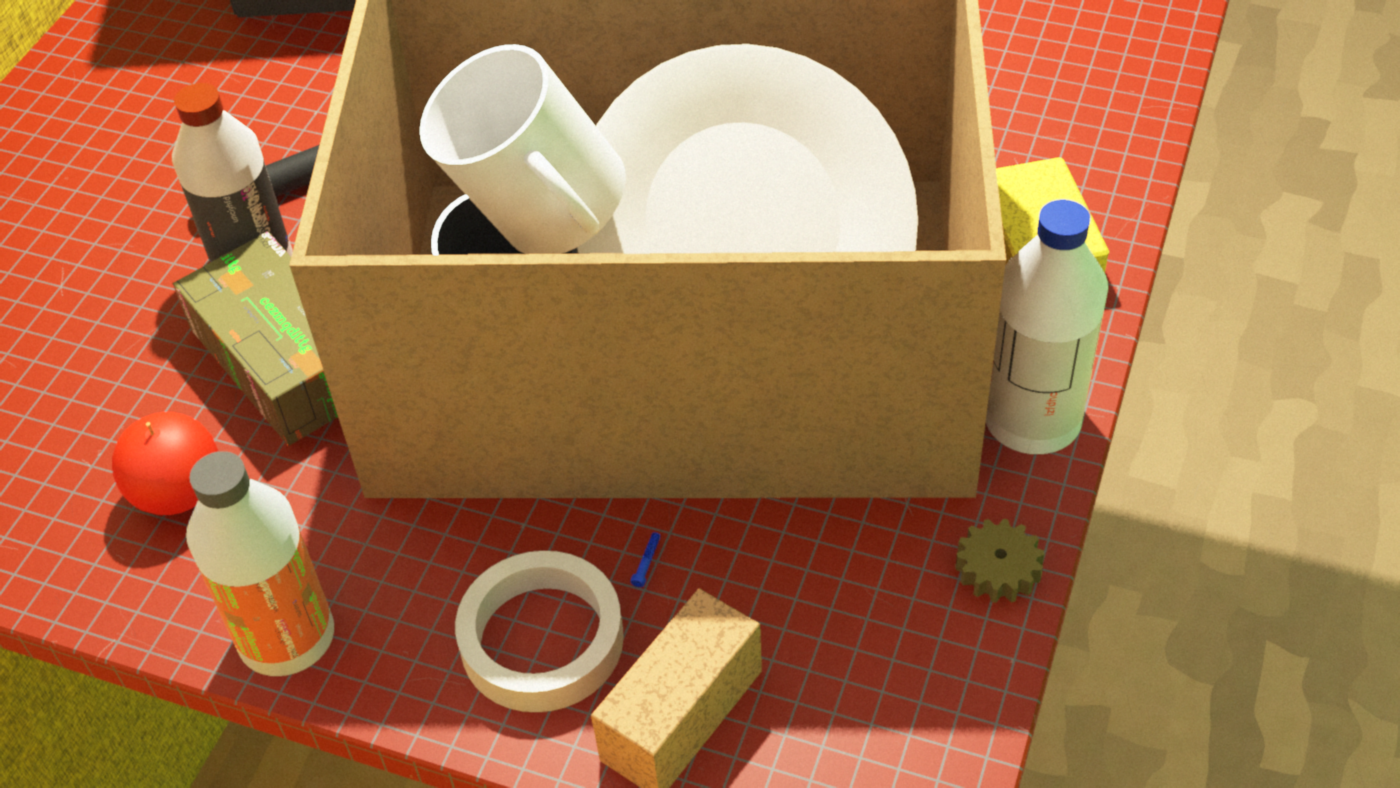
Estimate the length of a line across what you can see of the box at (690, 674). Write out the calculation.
Real size: about 11.4 cm
Endpoints: (615, 770), (739, 613)
Apparent size = sqrt((739 - 615)^2 + (770 - 613)^2) = 200 px
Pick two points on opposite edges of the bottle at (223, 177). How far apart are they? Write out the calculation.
Real size: about 12.0 cm
Endpoints: (192, 84), (245, 243)
Apparent size = sqrt((245 - 192)^2 + (243 - 84)^2) = 168 px
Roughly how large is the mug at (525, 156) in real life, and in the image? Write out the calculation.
Real size: about 12.9 cm
Endpoints: (456, 69), (589, 238)
Apparent size = sqrt((589 - 456)^2 + (238 - 69)^2) = 215 px
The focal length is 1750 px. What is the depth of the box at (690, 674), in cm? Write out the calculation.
Distance = focal length * real size / apparent size = 1750 * 11.4 / 200 = 99.8 cm
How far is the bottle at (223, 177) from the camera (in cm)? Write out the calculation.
Distance = focal length * real size / apparent size = 1750 * 12.0 / 168 = 125.0 cm
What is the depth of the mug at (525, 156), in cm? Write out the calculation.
Distance = focal length * real size / apparent size = 1750 * 12.9 / 215 = 105.0 cm
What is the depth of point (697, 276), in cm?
98.1
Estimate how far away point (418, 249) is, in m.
1.29
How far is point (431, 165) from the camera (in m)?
1.32
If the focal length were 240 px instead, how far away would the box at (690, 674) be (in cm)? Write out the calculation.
Distance = focal length * real size / apparent size = 240 * 11.4 / 200 = 13.7 cm
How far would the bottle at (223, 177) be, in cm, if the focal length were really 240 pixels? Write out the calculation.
Distance = focal length * real size / apparent size = 240 * 12.0 / 168 = 17.1 cm
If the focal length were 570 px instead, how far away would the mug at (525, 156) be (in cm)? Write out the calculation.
Distance = focal length * real size / apparent size = 570 * 12.9 / 215 = 34.2 cm
